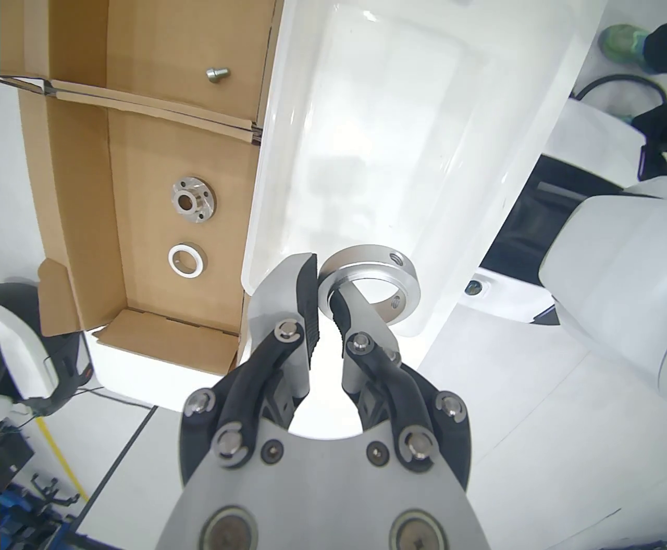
nearest pick (the flanged hub seen at (194, 199), the bolt seen at (216, 75)) - the bolt
farther-by the spot at pixel (570, 453) vs the spot at pixel (508, 328) - 0.454 meters
front-most of the spot at pixel (359, 365), the spot at pixel (481, 298) - the spot at pixel (359, 365)
